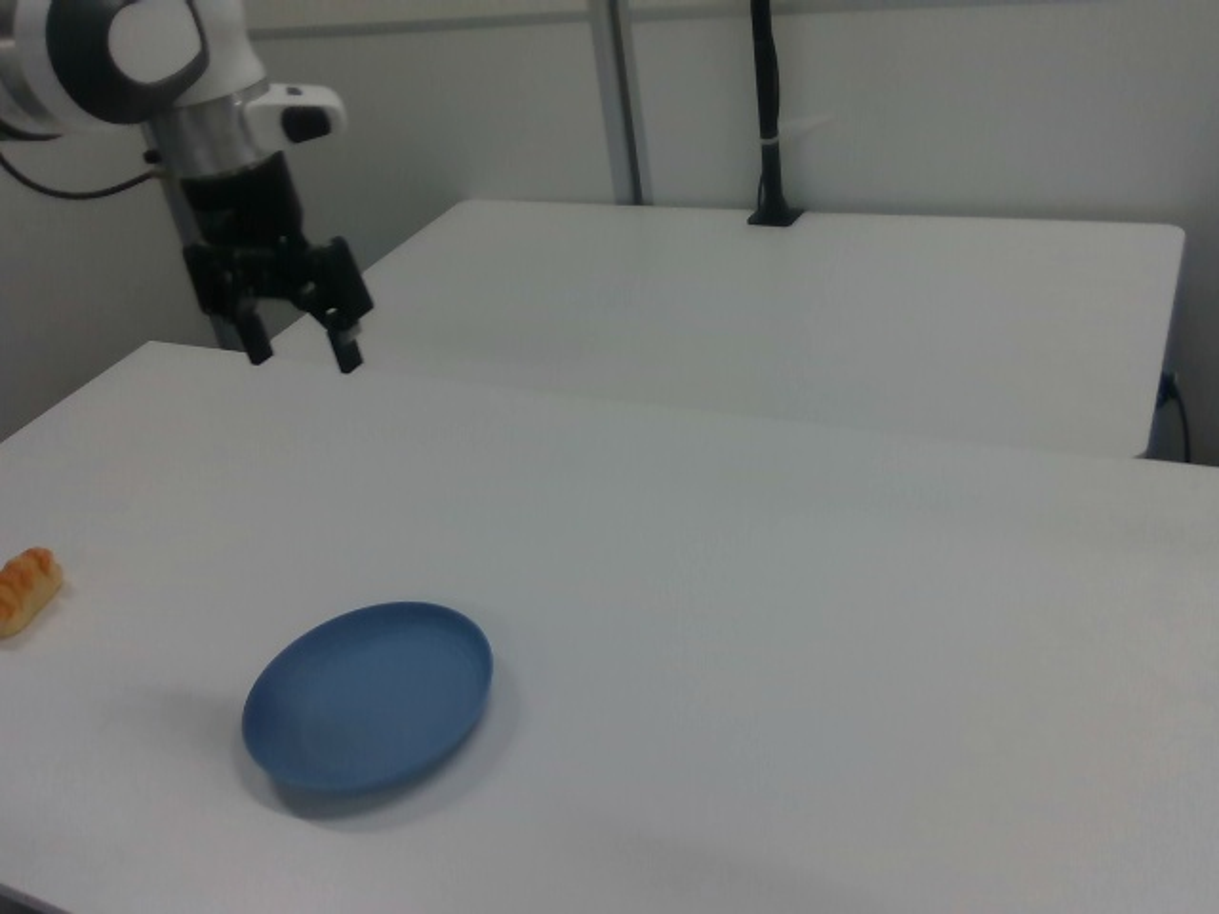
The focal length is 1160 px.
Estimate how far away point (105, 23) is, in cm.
65.9
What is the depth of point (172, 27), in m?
0.696
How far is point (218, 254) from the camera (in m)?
0.866
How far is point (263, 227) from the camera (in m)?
0.814
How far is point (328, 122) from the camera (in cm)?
80.0
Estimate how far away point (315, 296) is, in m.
0.852
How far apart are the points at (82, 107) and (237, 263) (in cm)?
20.1
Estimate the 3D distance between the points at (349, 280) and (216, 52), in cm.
17.4
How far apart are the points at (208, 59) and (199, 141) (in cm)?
5.4
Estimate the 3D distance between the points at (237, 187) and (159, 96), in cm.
10.1
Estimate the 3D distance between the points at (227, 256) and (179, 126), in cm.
12.0
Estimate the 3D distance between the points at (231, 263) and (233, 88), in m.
0.145
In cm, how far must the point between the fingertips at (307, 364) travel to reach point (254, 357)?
4.6
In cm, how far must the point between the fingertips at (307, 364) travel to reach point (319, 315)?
6.9
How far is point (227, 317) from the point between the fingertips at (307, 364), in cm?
7.1
